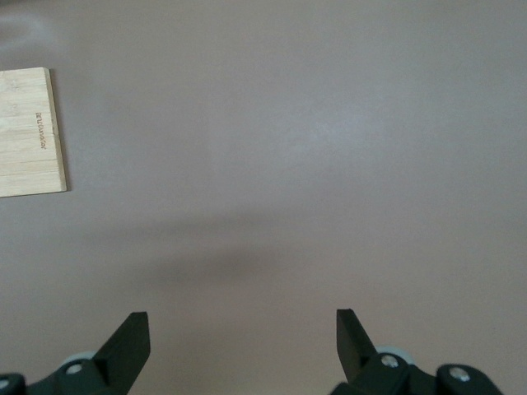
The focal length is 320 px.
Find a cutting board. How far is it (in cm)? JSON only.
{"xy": [31, 169], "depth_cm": 62.4}
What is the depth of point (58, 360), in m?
0.673
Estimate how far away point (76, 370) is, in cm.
10.2
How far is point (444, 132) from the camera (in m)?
0.597
